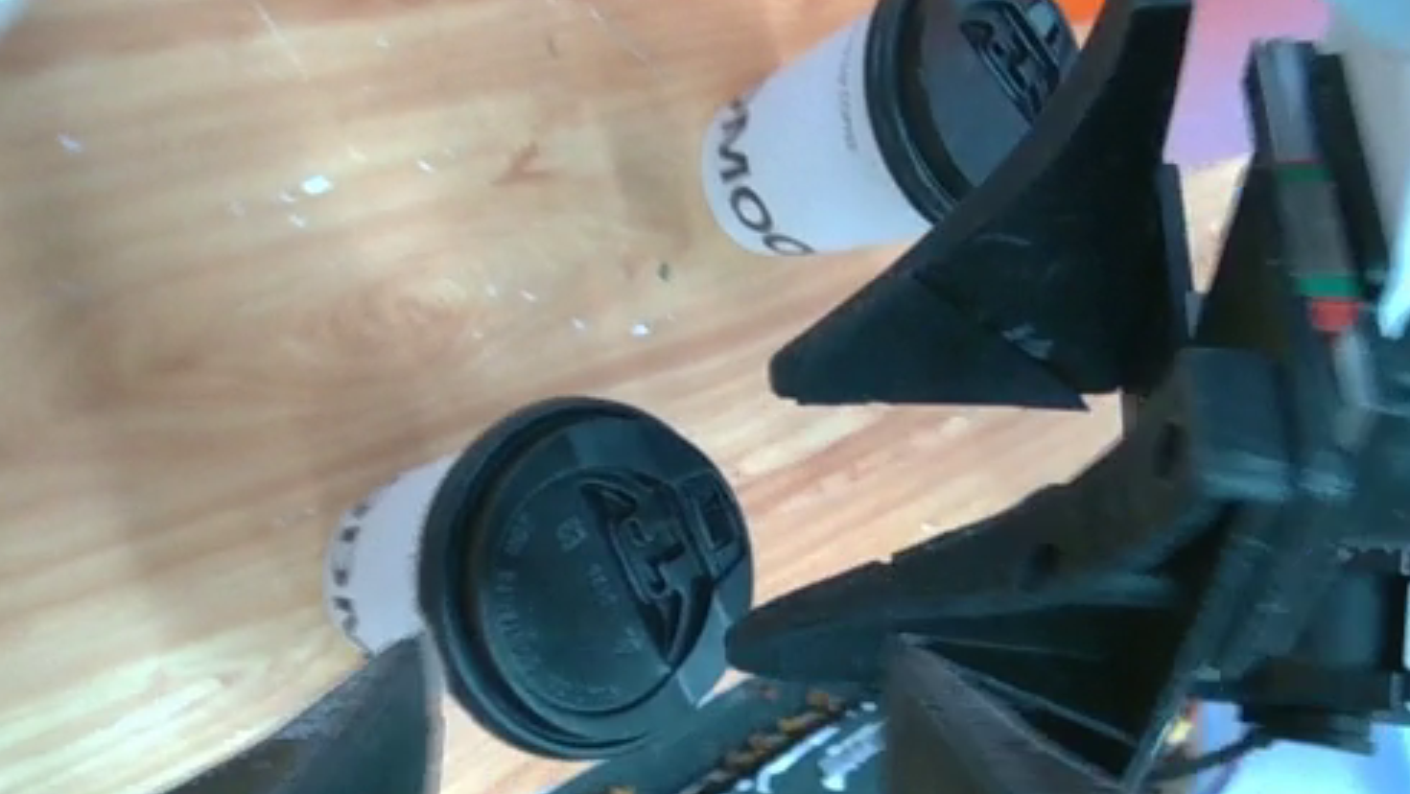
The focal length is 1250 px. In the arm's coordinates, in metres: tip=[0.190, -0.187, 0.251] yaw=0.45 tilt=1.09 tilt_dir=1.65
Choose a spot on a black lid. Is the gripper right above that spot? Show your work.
Black lid: pixel (579, 559)
Going straight down, the gripper lands at: (148, 634)
Gap right in the image ≈ 0.071 m
Gap up in the image ≈ 0.020 m
Image right, in the arm's axes = (cos(yaw), sin(yaw)) = (cos(0.45), sin(0.45)) = (0.900, 0.435)
Image up, in the arm's axes = (-sin(yaw), cos(yaw)) = (-0.435, 0.900)
Move = gap right × image right + gap up × image up = 0.071 × (0.900, 0.435) + 0.020 × (-0.435, 0.900) = (0.055, 0.049) m
Target = tip + move = (0.190, -0.187) + (0.055, 0.049) = (0.245, -0.138) m
Distance to move = √(0.055² + 0.049²) = 0.074 m
Lined up (within 0.02 m)? 0.074 ≥ 0.02, so no
